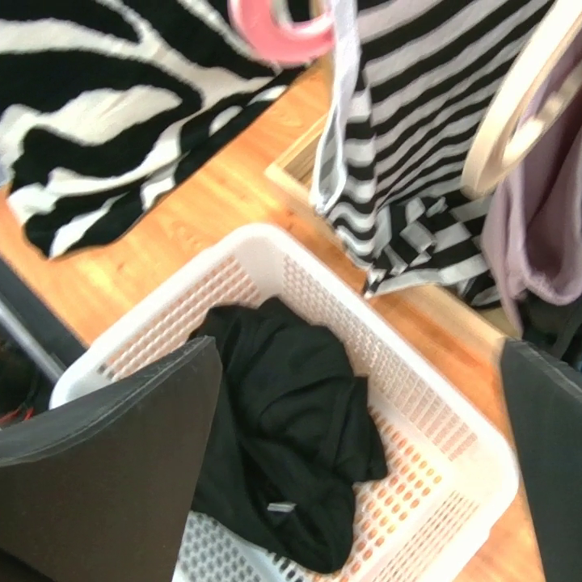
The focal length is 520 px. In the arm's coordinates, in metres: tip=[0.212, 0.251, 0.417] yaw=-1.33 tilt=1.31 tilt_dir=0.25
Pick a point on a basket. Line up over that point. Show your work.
Basket: at (428, 512)
Where the gripper would land: (382, 471)
Gap right in the picture ≈ 0.043 m
Gap up in the picture ≈ -0.035 m
Picture right, in the arm's axes = (cos(yaw), sin(yaw)) = (cos(-1.33), sin(-1.33)) = (0.238, -0.971)
Picture up, in the arm's axes = (-sin(yaw), cos(yaw)) = (0.971, 0.238)
Move = gap right × picture right + gap up × picture up = 0.043 × (0.238, -0.971) + (-0.035) × (0.971, 0.238) = (-0.024, -0.050) m
Goal = tip + move = (0.212, 0.251) + (-0.024, -0.050) = (0.188, 0.201) m
Length of the move = √((-0.024)² + (-0.050)²) = 0.055 m
Lined up already (within 0.02 m)? 0.055 ≥ 0.02, so no
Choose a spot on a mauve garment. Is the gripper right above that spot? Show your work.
Mauve garment: at (533, 237)
Where the gripper would land: (382, 471)
Gap right in the picture ≈ 0.097 m
Gap up in the picture ≈ 0.110 m
Picture right, in the arm's axes = (cos(yaw), sin(yaw)) = (cos(-1.33), sin(-1.33)) = (0.238, -0.971)
Picture up, in the arm's axes = (-sin(yaw), cos(yaw)) = (0.971, 0.238)
Move = gap right × picture right + gap up × picture up = 0.097 × (0.238, -0.971) + 0.110 × (0.971, 0.238) = (0.130, -0.068) m
Goal = tip + move = (0.212, 0.251) + (0.130, -0.068) = (0.342, 0.183) m
Length of the move = √(0.130² + (-0.068)²) = 0.147 m
Lined up (within 0.02 m)? 0.147 ≥ 0.02, so no
